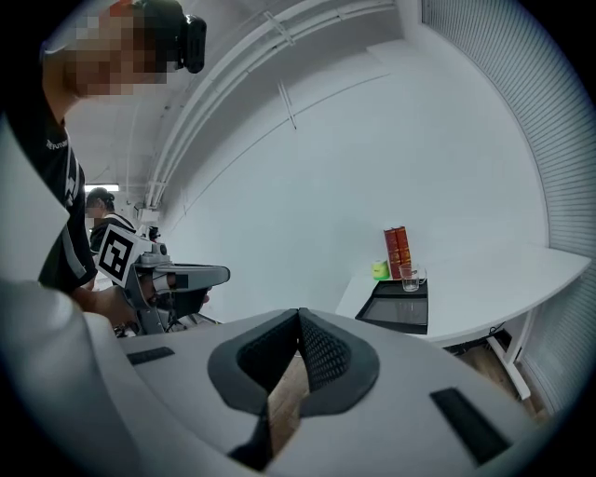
Query: The cup at (409,277) is how far from the point at (215,133)? No need to be exact.
Result: about 252 centimeters
Query: The point at (380,182) is how far from the point at (329,240)? No need to be exact.
Result: about 51 centimeters
Query: The point at (331,238) is how far from the point at (281,129)? No need to be exact.
Result: about 103 centimeters
Query: The point at (209,232) is how far from the point at (191,195)? No need to be exact.
Result: about 88 centimeters
Query: What is the depth value of the point at (281,129)? No need to be exact.
Result: about 104 centimeters
Query: So how far away from us is the cup at (409,277) in this picture? No need to be exact.
Result: about 46 centimeters
